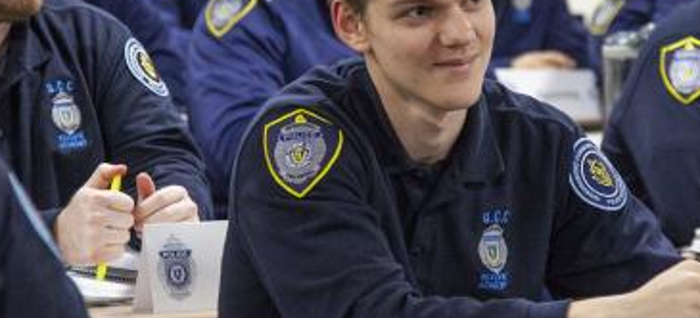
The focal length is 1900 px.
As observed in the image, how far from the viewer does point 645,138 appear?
4.00 meters

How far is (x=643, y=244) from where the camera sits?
2.60 metres

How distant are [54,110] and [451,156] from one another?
114cm

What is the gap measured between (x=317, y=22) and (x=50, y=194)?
4.49ft

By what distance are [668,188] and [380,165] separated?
5.29 feet

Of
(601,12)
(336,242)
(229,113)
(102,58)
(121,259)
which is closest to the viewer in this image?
(336,242)

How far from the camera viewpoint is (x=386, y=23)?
2496 mm

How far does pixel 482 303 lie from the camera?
2.31 metres

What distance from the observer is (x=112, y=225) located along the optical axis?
2.80 metres

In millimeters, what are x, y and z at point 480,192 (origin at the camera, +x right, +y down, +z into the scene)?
(172, 44, 2502)

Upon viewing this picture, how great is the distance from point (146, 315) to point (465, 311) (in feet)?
2.05

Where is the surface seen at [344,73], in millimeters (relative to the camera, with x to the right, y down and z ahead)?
(-8, -114, 2543)

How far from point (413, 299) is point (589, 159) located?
0.43 metres

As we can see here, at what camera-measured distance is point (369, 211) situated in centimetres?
236

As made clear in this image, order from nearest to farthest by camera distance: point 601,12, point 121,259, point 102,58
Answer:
point 121,259 → point 102,58 → point 601,12

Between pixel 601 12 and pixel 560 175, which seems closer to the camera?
pixel 560 175

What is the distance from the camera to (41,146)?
3397mm

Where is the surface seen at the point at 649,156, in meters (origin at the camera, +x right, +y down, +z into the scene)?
(0.63, -0.01, 3.98)

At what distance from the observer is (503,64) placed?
591 cm

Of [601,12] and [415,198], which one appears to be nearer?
[415,198]

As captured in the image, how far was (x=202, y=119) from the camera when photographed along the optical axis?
180 inches

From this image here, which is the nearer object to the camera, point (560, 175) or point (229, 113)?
point (560, 175)

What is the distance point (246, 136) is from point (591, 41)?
12.1ft
